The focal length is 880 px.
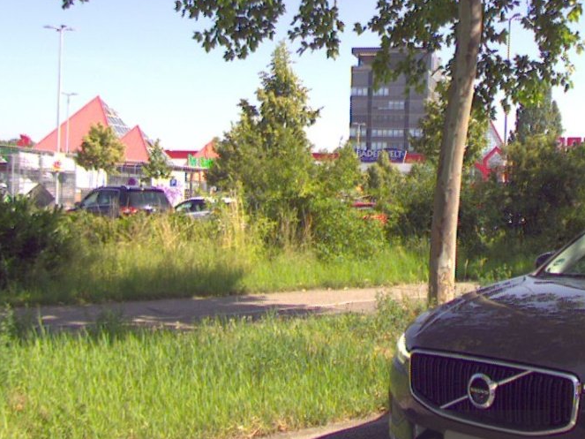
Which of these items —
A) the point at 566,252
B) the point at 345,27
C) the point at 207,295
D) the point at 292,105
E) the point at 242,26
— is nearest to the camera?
the point at 566,252

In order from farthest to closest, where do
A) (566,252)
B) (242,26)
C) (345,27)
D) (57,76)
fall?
(57,76), (242,26), (345,27), (566,252)

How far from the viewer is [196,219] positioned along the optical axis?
2116cm

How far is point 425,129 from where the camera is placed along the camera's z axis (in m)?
31.9

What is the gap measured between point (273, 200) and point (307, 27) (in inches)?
250

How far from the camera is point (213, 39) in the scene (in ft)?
34.0

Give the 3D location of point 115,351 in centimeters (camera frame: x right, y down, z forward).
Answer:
(-135, 97, 670)

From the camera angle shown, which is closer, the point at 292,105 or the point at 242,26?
the point at 242,26

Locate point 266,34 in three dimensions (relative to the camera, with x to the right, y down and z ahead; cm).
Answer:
(-35, -242, 1197)

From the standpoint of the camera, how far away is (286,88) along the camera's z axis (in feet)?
87.7

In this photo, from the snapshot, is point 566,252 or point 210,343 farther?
point 210,343

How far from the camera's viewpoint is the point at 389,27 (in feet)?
41.0

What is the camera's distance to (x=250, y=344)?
638cm

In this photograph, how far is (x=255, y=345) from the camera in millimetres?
6962

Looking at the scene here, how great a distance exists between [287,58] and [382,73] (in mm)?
14488

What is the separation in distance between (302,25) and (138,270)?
484cm

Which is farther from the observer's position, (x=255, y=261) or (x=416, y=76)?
(x=255, y=261)

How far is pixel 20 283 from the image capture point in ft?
43.9

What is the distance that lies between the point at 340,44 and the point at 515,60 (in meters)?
2.29

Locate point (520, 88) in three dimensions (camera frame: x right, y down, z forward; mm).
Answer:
(3022, -1670, 11607)

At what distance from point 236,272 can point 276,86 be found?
12880mm

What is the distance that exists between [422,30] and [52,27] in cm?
5185

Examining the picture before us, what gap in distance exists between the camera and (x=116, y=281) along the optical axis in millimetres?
13748
